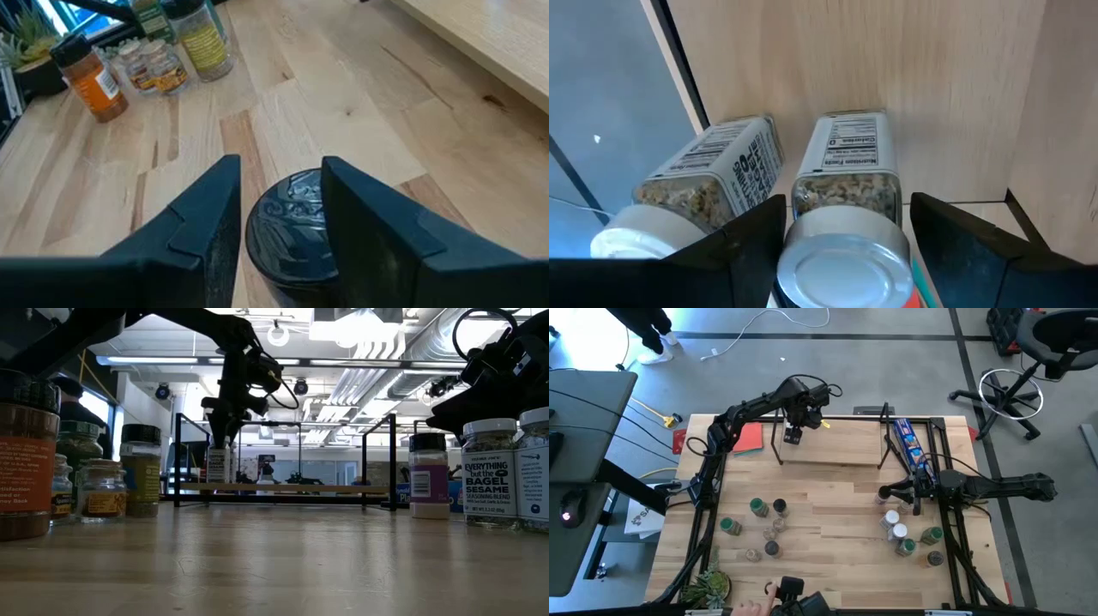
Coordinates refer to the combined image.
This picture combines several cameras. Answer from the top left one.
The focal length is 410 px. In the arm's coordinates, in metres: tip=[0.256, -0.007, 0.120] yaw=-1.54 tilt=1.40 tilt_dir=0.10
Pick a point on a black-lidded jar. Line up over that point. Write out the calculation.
Black-lidded jar: pixel (294, 240)
Where the gripper would land: (309, 230)
Error right in the image ~ -0.004 m
Error up in the image ~ -0.002 m
Image right, in the arm's axes = (cos(yaw), sin(yaw)) = (cos(-1.54), sin(-1.54)) = (0.031, -1.000)
Image up, in the arm's axes = (-sin(yaw), cos(yaw)) = (1.000, 0.031)
Move = error right * image right + error up * image up = -0.004 * (0.031, -1.000) + (-0.002) * (1.000, 0.031) = (-0.002, 0.004) m
New position = tip + move = (0.256, -0.007) + (-0.002, 0.004) = (0.254, -0.003) m
Length of the move = sqrt((-0.002)**2 + 0.004**2) = 0.004 m
Lined up before moving (within 0.02 m)? 0.004 < 0.02, so yes
